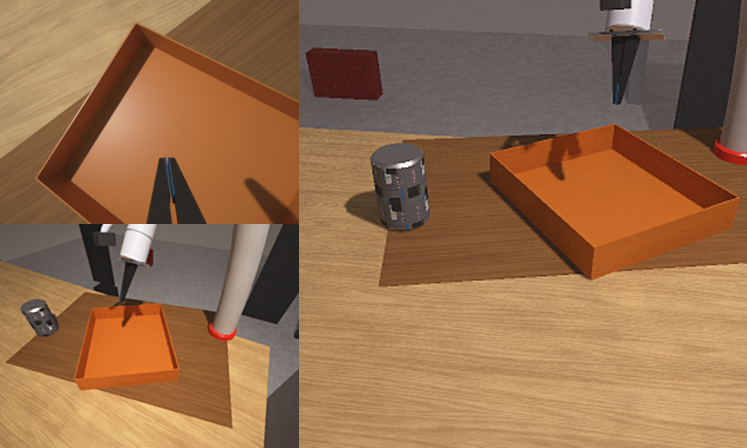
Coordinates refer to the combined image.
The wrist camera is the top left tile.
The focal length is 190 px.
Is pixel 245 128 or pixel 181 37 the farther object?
pixel 181 37

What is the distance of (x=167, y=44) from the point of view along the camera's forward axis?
27.7cm

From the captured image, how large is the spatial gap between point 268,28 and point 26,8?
1.428 ft

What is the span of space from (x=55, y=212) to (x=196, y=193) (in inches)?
8.60

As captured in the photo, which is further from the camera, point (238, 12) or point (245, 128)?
point (238, 12)

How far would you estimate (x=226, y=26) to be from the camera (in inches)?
11.94

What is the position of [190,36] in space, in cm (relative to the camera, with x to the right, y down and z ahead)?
(6.6, -12.0, 31.0)

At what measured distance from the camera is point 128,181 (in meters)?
0.288

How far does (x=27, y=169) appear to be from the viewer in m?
0.322

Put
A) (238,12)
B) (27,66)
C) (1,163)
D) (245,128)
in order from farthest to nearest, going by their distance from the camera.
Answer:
(27,66) → (1,163) → (238,12) → (245,128)

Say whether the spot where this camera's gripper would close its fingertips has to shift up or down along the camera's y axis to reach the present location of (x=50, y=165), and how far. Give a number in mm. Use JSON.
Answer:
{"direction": "down", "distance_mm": 44}

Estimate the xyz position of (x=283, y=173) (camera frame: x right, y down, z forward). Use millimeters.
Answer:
(177, 81, 255)

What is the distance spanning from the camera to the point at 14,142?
336mm

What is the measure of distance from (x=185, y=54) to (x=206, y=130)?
0.113 metres

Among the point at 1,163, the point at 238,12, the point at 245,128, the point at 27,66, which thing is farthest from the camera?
the point at 27,66

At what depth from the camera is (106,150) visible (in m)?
0.301

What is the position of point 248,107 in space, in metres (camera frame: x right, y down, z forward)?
(0.141, -0.007, 0.275)

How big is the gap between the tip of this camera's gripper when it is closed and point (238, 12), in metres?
0.291

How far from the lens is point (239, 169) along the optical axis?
264 millimetres

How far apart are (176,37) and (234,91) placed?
0.126 meters

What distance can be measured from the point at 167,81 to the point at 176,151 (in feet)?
0.354

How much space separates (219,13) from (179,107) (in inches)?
6.49

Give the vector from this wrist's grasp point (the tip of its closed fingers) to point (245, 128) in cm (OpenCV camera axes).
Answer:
(12.4, -0.8, 15.1)

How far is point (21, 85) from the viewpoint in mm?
352

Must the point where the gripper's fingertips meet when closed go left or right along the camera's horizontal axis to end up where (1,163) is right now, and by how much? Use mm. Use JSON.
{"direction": "left", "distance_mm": 265}

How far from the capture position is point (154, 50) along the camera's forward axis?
31.4cm
